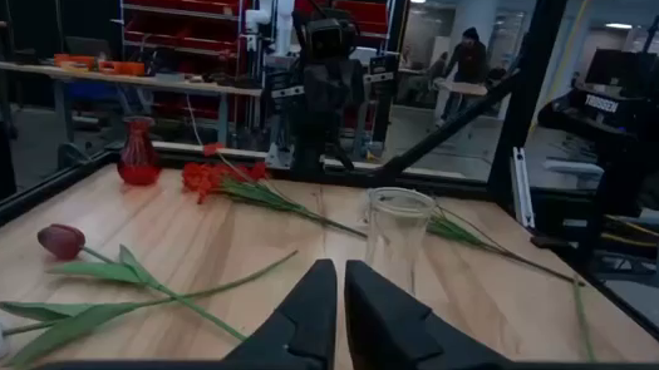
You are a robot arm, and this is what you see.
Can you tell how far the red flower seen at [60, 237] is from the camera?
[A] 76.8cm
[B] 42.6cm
[B]
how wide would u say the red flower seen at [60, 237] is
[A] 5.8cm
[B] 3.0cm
[B]
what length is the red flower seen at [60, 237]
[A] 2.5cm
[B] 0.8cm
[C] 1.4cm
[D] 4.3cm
[D]
